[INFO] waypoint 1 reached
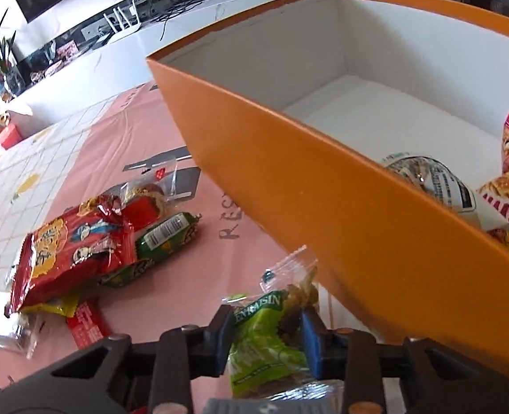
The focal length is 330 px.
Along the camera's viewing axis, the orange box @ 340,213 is 119 mm out.
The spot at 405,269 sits 102 mm from the camera.
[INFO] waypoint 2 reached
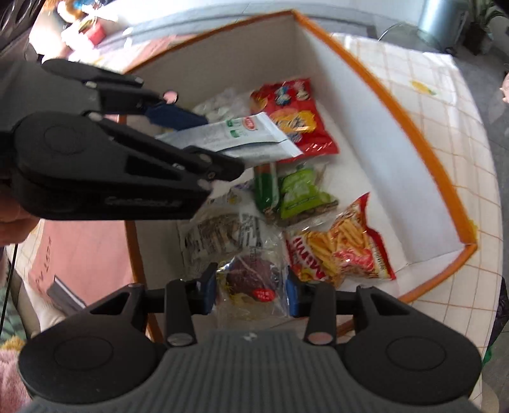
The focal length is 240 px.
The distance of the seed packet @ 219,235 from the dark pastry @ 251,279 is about 68 mm.
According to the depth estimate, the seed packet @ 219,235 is 190 mm from the camera.
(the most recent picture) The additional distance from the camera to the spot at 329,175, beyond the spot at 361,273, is 75 mm.
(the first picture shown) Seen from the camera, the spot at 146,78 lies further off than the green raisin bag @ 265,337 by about 1525 mm.
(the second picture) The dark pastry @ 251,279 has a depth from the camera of 129 mm.
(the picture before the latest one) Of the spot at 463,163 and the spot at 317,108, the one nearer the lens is the spot at 463,163.
